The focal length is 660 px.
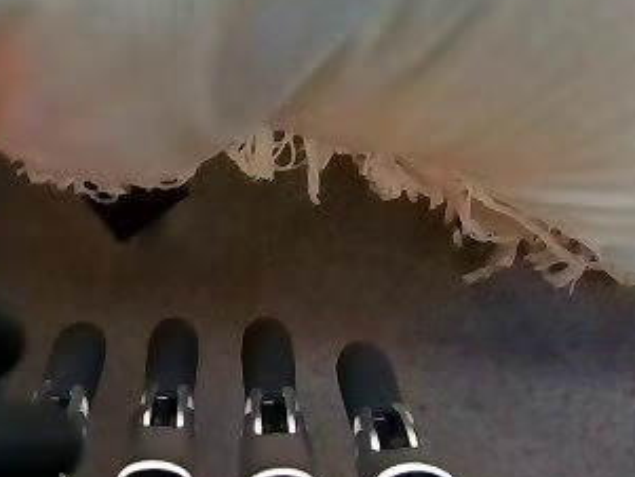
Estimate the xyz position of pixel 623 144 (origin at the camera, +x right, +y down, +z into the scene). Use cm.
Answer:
(10.0, -3.3, 24.5)

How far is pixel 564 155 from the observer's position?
242 millimetres

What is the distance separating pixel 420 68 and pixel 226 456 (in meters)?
0.348

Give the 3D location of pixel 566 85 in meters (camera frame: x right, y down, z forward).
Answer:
(0.071, -0.046, 0.209)

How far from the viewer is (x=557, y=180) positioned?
0.259 metres

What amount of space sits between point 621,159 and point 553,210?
3.7 centimetres

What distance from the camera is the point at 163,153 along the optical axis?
16.0cm

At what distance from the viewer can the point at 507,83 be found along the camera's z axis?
0.649 ft

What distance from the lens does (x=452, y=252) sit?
0.413 m

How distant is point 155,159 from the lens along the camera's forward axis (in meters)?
0.161

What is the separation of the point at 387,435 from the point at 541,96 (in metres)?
0.126

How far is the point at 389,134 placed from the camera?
0.202m

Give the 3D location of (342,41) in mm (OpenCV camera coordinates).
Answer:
(5, -46, 155)

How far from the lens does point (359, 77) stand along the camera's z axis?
169 mm

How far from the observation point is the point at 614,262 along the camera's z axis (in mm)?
332
